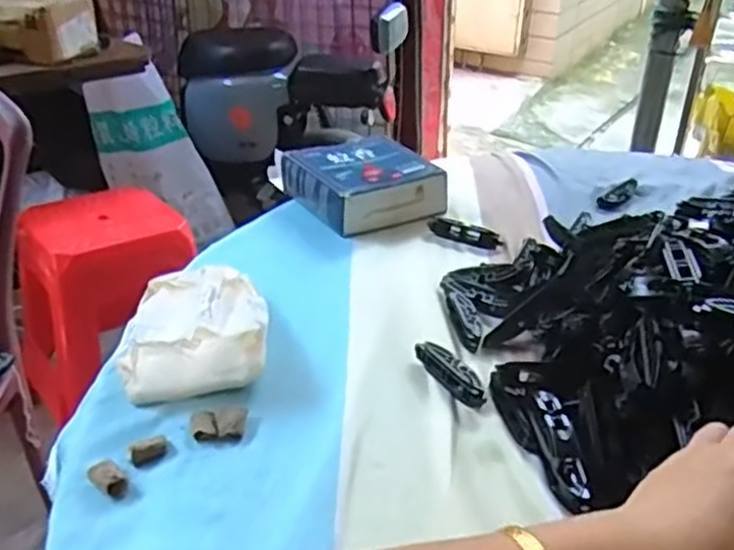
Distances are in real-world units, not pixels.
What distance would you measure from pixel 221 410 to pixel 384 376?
4.95 inches

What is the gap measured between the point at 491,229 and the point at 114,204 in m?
1.139

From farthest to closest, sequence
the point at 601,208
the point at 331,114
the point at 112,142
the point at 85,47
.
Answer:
1. the point at 331,114
2. the point at 112,142
3. the point at 85,47
4. the point at 601,208

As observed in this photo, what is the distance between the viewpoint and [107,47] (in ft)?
6.691

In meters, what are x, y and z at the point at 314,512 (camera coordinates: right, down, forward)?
(-0.032, 0.147, 0.457)

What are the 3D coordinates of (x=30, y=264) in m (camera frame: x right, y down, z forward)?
(-0.767, -0.024, 1.740)

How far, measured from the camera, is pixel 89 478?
0.483m

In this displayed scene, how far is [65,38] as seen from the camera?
1.772 meters

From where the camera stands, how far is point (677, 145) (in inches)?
103.11

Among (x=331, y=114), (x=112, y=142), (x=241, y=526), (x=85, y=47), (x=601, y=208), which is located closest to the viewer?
(x=241, y=526)

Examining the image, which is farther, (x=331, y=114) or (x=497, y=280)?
(x=331, y=114)

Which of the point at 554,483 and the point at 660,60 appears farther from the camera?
the point at 660,60

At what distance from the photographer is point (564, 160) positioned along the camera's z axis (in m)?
1.033

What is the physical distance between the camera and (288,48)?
2.480 meters

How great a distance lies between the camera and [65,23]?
1.751 m

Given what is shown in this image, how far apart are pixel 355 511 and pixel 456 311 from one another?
0.243m

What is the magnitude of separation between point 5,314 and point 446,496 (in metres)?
1.000

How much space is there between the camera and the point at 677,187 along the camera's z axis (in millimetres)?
958

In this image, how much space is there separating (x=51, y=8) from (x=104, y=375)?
4.588 feet

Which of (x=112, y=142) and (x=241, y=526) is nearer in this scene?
(x=241, y=526)

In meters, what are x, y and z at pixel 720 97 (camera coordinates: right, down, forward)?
(1.264, -0.635, 2.565)

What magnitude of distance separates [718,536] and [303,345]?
1.225ft

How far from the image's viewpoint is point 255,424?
52.8 cm
